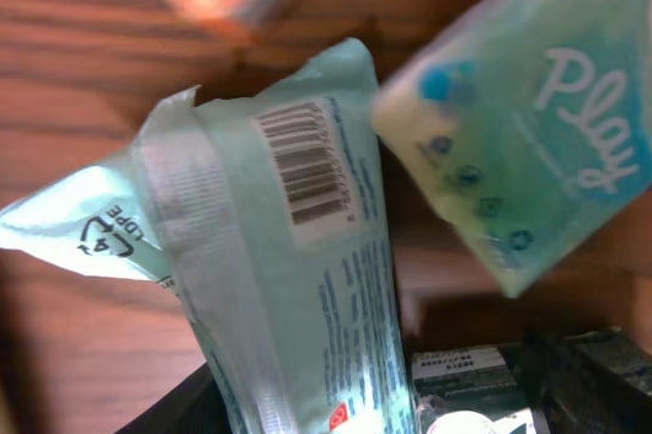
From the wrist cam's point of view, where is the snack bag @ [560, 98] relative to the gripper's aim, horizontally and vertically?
right: 1.5 inches, up: 2.4 inches
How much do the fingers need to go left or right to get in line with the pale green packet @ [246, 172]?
left: 0.9 inches
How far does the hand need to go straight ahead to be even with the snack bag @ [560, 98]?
0.5 inches
